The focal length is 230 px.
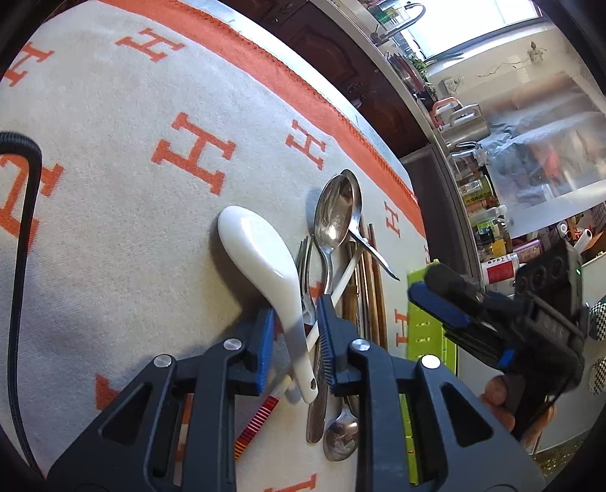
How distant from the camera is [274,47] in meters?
0.251

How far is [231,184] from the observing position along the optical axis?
13.5 centimetres

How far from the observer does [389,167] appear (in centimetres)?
39.9

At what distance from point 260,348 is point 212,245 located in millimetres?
61

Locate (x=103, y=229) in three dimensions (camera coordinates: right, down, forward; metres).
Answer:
(-0.085, -0.003, 0.076)

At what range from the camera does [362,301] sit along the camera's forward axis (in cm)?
19.8

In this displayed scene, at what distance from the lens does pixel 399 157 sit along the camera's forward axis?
3.196 feet

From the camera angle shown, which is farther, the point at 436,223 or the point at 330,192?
the point at 436,223

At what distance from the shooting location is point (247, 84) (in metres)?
0.175

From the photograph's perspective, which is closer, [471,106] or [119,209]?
[119,209]

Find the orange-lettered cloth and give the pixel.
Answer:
(113, 113)

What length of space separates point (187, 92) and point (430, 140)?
40.06 inches

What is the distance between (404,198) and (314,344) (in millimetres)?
357

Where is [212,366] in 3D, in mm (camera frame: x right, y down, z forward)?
(-28, 42, 64)

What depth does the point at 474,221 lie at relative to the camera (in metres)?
0.770

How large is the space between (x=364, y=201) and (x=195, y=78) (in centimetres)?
21.7

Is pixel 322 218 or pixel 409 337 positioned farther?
pixel 409 337

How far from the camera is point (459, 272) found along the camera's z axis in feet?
1.992
